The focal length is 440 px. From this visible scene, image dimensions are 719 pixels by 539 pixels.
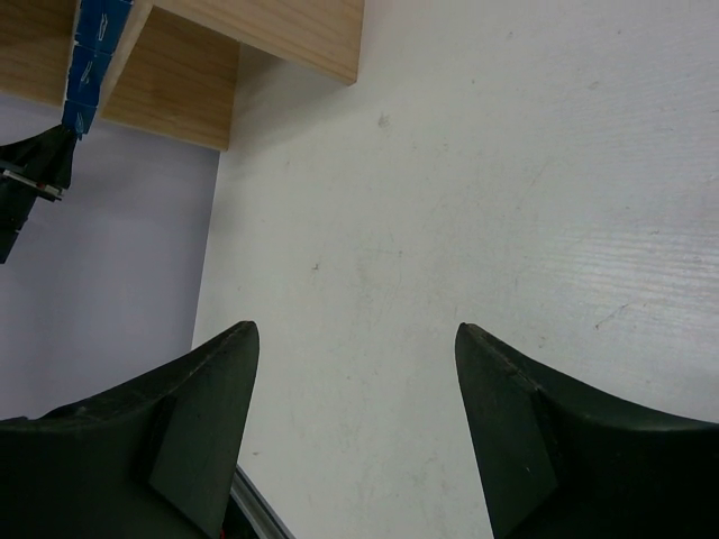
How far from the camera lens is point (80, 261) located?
0.732m

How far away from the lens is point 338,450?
42.4cm

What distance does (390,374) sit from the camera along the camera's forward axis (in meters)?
0.377

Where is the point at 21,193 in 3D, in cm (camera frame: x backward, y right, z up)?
(-57.2, -43.9, 9.7)

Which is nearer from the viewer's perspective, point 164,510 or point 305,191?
point 164,510

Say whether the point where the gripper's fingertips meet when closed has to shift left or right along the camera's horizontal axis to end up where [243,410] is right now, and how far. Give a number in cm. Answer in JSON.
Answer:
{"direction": "left", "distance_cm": 3.1}

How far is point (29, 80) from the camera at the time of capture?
1.997 ft

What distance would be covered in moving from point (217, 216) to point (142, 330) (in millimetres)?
253

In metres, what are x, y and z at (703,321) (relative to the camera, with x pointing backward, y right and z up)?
(-0.206, 0.164, -0.025)

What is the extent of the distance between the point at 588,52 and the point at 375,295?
24.3 centimetres

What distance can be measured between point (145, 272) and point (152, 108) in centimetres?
28.5

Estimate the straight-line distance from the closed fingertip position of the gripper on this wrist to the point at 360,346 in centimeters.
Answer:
27.1

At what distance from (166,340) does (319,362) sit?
486 mm

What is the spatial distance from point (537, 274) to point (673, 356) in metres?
0.085

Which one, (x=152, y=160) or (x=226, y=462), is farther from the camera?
(x=152, y=160)

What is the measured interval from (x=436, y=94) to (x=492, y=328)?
0.201m

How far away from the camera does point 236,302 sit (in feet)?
2.199

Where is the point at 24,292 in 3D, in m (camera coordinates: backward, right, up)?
(-0.690, -0.526, -0.039)

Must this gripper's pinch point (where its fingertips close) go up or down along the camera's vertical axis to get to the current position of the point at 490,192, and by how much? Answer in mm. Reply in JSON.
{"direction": "up", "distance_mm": 72}

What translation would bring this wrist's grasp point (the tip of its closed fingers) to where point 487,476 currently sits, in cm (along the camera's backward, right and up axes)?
(3.8, 3.6, -3.4)

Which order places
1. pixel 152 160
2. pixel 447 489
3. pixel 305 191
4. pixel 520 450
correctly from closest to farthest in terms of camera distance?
1. pixel 520 450
2. pixel 447 489
3. pixel 305 191
4. pixel 152 160

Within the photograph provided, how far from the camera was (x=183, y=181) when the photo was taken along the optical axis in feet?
2.678

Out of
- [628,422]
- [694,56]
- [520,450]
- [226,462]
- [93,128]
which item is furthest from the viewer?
[93,128]

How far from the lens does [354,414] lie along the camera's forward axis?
411mm

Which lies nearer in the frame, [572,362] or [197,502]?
[197,502]

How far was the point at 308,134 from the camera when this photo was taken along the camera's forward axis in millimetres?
545

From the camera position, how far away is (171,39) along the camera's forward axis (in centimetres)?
71.4
